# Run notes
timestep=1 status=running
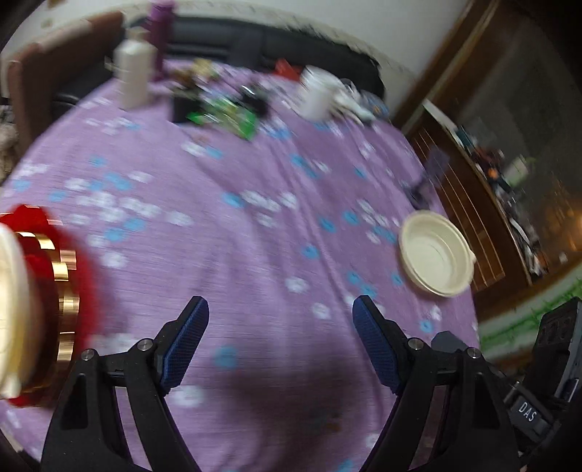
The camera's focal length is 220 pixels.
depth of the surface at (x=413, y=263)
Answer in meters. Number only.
0.314
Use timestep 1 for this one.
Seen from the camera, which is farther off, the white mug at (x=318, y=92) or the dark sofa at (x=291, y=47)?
dark sofa
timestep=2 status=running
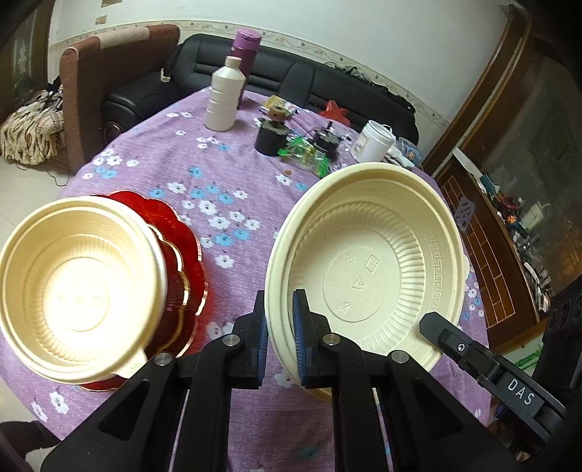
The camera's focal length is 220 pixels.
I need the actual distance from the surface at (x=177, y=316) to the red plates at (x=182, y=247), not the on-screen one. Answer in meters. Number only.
0.068
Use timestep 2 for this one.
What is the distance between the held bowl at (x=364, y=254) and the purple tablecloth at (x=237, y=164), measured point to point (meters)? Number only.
0.285
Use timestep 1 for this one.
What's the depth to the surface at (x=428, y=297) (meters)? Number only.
0.288
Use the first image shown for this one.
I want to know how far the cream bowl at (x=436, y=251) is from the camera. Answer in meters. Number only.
0.325
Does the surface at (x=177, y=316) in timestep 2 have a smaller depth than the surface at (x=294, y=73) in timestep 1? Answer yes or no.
yes
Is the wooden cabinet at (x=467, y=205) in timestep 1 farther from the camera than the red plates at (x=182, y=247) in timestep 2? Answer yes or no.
yes
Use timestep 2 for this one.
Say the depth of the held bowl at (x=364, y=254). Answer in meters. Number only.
0.155
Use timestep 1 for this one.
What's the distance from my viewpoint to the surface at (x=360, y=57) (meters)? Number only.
1.077
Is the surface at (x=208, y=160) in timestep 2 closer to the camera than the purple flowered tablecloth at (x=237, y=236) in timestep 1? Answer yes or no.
no
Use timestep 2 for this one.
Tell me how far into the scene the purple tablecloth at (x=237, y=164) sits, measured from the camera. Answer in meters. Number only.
0.364
